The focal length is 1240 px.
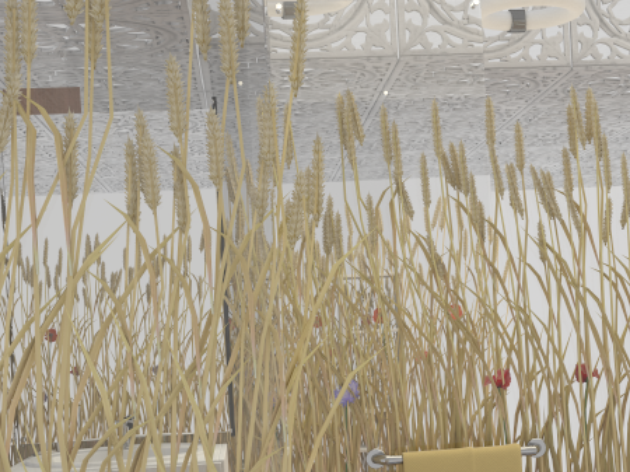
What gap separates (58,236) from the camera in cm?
171

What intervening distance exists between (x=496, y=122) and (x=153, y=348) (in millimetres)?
1543

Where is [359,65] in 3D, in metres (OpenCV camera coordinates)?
(0.11, -0.41, 3.03)

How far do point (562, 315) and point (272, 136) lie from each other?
1429mm

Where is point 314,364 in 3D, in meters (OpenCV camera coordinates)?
(0.00, 0.31, 2.96)

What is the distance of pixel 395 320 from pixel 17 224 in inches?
55.8

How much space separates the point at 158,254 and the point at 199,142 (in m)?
0.16

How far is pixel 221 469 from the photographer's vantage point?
1.70 m

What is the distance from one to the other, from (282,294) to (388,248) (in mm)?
279

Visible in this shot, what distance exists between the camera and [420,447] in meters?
2.96

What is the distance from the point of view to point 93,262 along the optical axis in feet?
5.62

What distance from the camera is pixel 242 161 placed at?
173 cm

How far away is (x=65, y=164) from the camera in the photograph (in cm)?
172

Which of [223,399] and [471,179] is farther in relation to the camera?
[471,179]

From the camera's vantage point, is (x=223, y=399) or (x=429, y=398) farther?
(x=429, y=398)

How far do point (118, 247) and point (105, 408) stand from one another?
0.72 feet

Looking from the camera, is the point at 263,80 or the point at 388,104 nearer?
the point at 263,80

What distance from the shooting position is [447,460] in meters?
2.88

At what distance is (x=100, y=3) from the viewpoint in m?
1.74

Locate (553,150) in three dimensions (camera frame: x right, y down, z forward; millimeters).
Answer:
(585, -209, 3035)

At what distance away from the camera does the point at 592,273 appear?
3.02 metres
